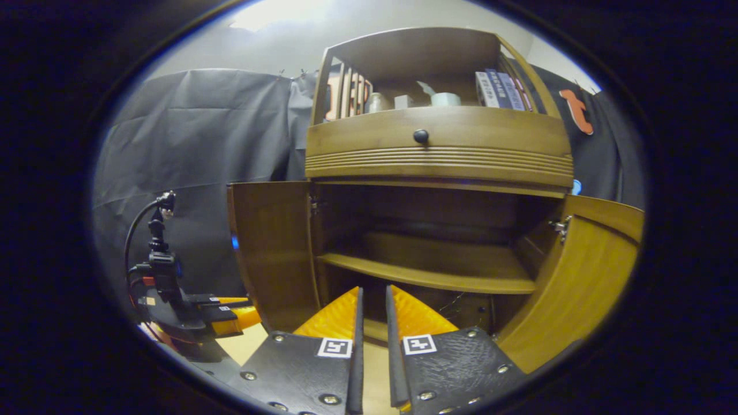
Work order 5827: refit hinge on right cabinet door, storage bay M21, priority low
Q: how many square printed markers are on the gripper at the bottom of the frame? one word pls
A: Two
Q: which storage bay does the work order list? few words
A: Storage bay M21
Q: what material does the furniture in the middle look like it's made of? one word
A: Wood
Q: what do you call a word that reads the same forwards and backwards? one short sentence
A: It's called a palindrome.
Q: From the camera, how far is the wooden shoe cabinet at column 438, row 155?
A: roughly 28.0 cm
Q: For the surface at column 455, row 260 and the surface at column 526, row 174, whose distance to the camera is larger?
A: the surface at column 455, row 260
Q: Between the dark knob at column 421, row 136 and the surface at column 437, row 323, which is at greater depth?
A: the dark knob at column 421, row 136
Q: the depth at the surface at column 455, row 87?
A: roughly 54.1 cm
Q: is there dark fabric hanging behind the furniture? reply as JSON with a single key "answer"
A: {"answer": "yes"}
